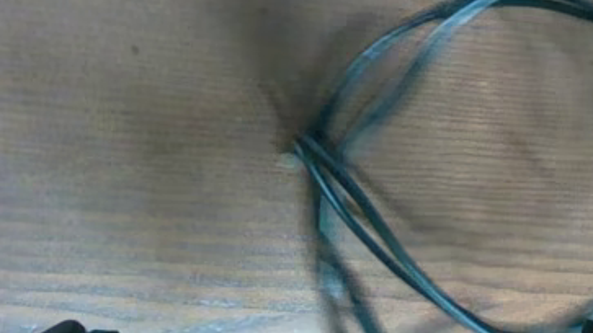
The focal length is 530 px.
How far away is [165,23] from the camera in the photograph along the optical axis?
0.277 metres

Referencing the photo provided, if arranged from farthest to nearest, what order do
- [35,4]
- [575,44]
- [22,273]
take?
[575,44] → [35,4] → [22,273]

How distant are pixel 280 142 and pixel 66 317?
0.412 feet

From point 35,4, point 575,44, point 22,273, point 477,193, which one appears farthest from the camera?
point 575,44

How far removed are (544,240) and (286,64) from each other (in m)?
0.176

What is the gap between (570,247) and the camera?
294 millimetres

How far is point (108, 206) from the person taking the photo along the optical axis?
25.5 centimetres

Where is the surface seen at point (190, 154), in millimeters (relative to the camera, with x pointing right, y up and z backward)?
(-51, 6, -267)

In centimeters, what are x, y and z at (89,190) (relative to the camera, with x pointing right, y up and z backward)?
(-9.5, -1.1, -25.5)

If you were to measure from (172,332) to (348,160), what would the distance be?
11.9cm

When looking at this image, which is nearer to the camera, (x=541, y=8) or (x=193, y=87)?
(x=193, y=87)

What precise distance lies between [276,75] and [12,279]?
154mm

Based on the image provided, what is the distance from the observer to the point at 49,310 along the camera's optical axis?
243 millimetres

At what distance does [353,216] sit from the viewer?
275 mm

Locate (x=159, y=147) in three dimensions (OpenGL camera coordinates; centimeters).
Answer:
(-6.5, 0.9, -26.5)

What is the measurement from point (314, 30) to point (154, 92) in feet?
0.298

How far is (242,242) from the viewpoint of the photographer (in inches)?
10.34

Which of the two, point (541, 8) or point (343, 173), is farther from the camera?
point (541, 8)

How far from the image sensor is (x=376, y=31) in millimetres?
298

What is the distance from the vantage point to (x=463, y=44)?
0.307 m

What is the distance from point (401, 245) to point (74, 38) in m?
0.193

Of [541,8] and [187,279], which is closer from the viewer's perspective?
[187,279]

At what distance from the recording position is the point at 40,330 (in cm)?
24.1
